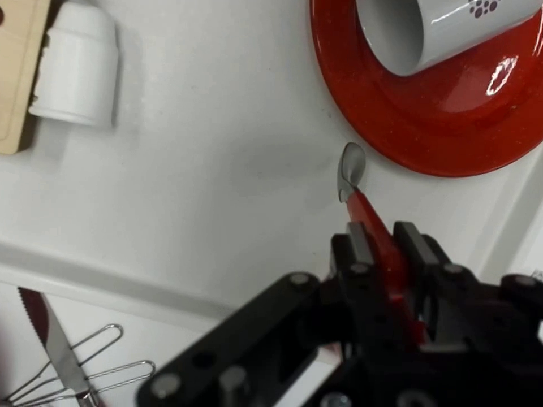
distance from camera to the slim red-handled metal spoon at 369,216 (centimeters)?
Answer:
18 cm
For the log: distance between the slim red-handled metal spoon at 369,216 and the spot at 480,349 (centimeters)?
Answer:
9 cm
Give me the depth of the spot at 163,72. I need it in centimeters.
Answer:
29 cm
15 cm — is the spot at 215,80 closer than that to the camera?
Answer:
No
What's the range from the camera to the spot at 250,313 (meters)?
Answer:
0.11 m
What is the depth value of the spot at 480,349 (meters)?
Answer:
0.09 m
